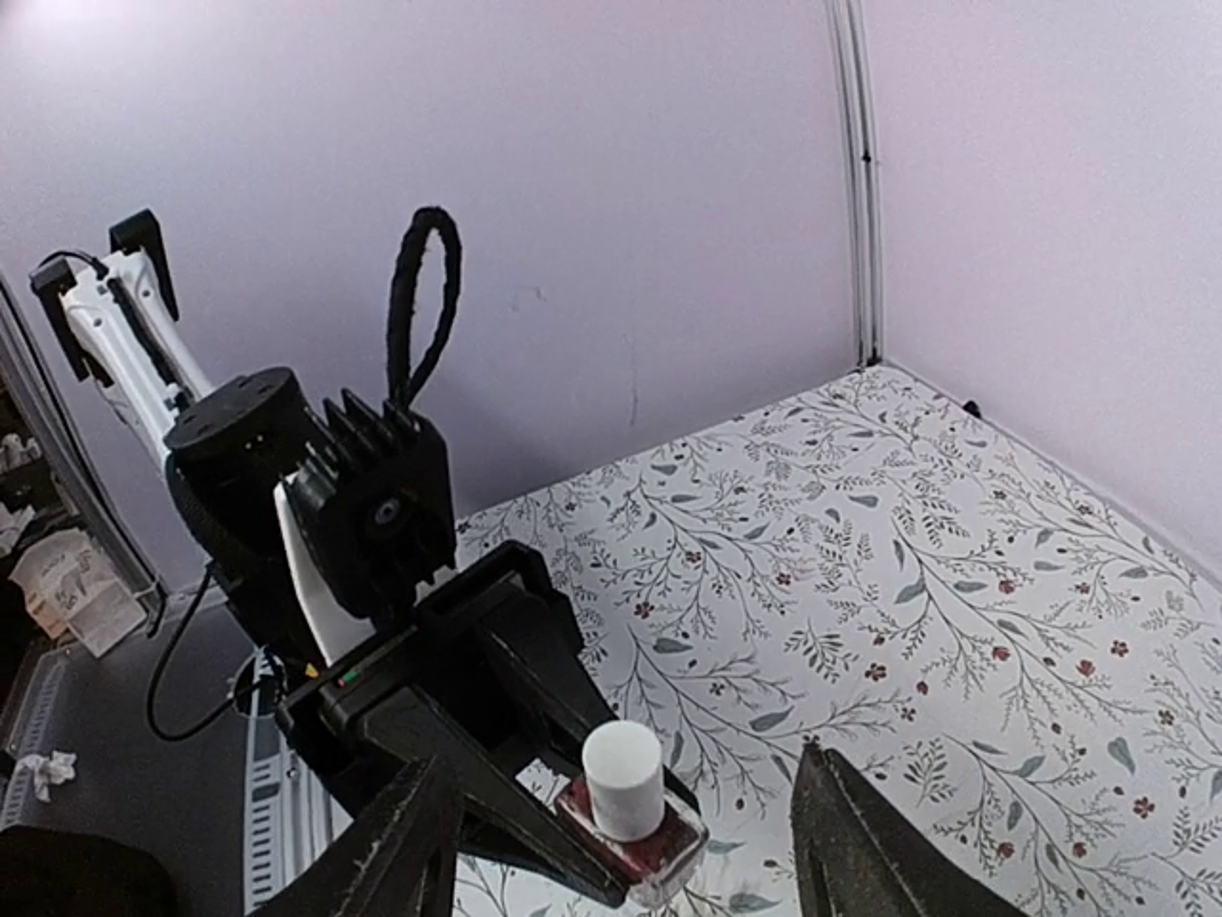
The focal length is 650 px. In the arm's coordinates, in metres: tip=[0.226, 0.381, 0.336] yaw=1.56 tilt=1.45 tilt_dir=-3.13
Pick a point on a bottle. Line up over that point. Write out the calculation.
Bottle: at (650, 851)
Going straight down, the gripper lands at: (671, 895)
Error right in the image ~ -0.003 m
Error up in the image ~ 0.008 m
Image right, in the arm's axes = (cos(yaw), sin(yaw)) = (cos(1.56), sin(1.56)) = (0.011, 1.000)
Image up, in the arm's axes = (-sin(yaw), cos(yaw)) = (-1.000, 0.011)
Move = error right * image right + error up * image up = -0.003 * (0.011, 1.000) + 0.008 * (-1.000, 0.011) = (-0.008, -0.003) m
New position = tip + move = (0.226, 0.381) + (-0.008, -0.003) = (0.218, 0.378) m
Length of the move = sqrt((-0.008)**2 + (-0.003)**2) = 0.009 m
Lined up before the move (within 0.02 m)? 0.009 < 0.02, so yes
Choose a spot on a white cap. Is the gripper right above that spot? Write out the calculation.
White cap: at (623, 776)
Going straight down, the gripper lands at: (671, 895)
Error right in the image ~ -0.002 m
Error up in the image ~ 0.010 m
Image right, in the arm's axes = (cos(yaw), sin(yaw)) = (cos(1.56), sin(1.56)) = (0.011, 1.000)
Image up, in the arm's axes = (-sin(yaw), cos(yaw)) = (-1.000, 0.011)
Move = error right * image right + error up * image up = -0.002 * (0.011, 1.000) + 0.010 * (-1.000, 0.011) = (-0.010, -0.002) m
New position = tip + move = (0.226, 0.381) + (-0.010, -0.002) = (0.216, 0.379) m
Length of the move = sqrt((-0.010)**2 + (-0.002)**2) = 0.010 m
Lined up (within 0.02 m)? 0.010 < 0.02, so yes
